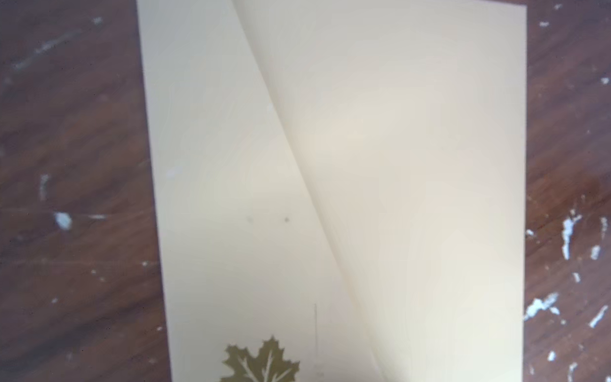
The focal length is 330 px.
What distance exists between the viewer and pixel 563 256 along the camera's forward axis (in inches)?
4.01

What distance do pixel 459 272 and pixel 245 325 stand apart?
66mm

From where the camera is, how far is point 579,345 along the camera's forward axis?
0.10 meters

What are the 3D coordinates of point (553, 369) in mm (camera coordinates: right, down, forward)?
(87, 59, 100)

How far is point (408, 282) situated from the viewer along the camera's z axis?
95 millimetres

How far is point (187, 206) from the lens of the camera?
90mm

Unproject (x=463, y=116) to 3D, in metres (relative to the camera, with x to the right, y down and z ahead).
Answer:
(0.049, -0.021, 0.100)

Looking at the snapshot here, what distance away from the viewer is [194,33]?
9.3 cm

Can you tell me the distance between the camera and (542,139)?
0.337 ft

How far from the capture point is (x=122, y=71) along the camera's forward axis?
0.09 metres

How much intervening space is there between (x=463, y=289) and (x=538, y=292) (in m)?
0.03

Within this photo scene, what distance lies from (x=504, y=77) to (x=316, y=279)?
0.272ft

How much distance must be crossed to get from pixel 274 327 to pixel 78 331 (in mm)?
48

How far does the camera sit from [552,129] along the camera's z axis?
0.10m

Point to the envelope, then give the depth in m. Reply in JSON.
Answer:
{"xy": [411, 160], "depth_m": 0.097}
